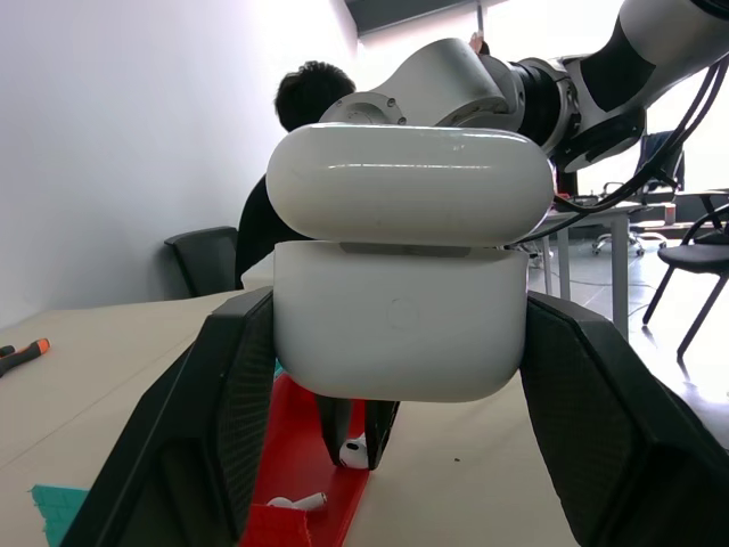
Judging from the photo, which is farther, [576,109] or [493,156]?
[576,109]

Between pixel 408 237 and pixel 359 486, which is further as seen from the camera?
pixel 359 486

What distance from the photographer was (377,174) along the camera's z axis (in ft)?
0.249

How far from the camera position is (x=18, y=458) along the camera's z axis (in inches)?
14.11

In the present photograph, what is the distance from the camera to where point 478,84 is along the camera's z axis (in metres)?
0.218

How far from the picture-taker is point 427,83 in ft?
0.722

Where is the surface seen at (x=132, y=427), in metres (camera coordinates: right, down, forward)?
(-0.032, 0.021, 0.061)

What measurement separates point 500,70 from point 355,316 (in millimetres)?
221

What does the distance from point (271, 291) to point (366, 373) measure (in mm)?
27

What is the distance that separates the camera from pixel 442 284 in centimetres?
8.3

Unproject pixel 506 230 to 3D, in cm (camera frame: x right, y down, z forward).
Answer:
(2.5, -0.8, 7.9)

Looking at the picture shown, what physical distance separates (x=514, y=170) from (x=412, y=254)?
0.023 metres

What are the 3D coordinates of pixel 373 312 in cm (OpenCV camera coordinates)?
(0.2, 0.7, 8.5)

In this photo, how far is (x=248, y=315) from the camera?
0.080 meters

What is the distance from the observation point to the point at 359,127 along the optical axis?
0.080 meters

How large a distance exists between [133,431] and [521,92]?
0.904 feet

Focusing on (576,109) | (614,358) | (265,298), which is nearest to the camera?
(614,358)

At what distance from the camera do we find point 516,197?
7.6 cm

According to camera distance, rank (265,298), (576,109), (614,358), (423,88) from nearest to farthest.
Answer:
(614,358), (265,298), (423,88), (576,109)

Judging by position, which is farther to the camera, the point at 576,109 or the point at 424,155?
the point at 576,109

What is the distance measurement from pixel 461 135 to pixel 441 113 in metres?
0.151

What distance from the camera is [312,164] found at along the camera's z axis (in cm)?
7.7
